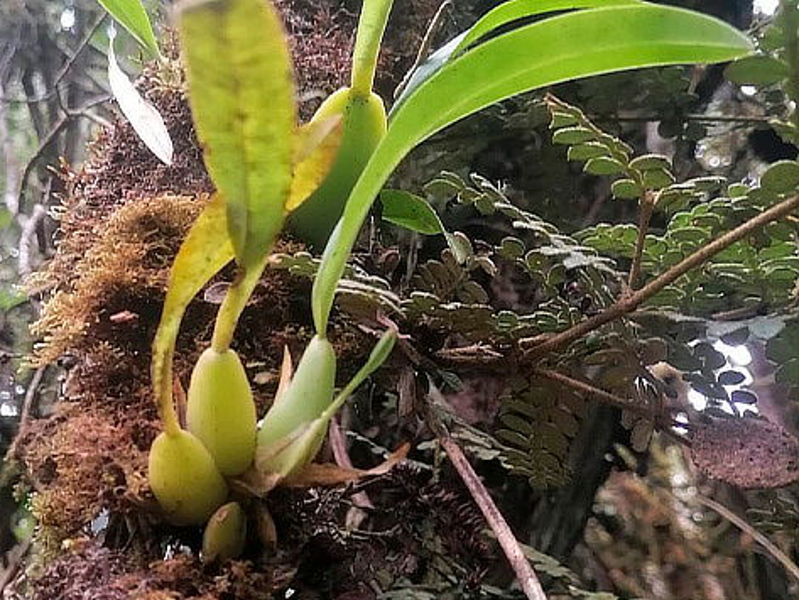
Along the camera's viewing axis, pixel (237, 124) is 34cm out.
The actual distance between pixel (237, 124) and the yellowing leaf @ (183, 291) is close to 6cm.
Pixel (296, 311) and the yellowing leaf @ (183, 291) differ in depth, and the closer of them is the yellowing leaf @ (183, 291).
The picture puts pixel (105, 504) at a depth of 41cm.
